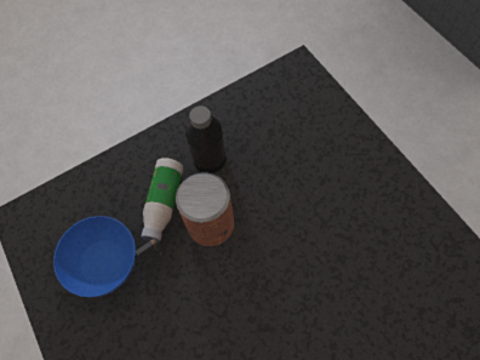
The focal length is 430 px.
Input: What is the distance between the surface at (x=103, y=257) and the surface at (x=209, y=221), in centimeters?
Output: 20.6 centimetres
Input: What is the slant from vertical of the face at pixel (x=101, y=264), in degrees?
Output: 90°
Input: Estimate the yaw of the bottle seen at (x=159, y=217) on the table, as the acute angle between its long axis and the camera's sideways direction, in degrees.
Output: 80°
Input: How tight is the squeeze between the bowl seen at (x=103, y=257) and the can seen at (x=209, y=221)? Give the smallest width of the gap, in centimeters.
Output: 8.0 centimetres
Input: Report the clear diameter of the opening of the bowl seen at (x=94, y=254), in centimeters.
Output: 12.2 centimetres
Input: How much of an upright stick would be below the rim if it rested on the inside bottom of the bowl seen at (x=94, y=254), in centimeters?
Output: 3.7 centimetres
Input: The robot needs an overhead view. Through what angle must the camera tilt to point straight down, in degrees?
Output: 27°
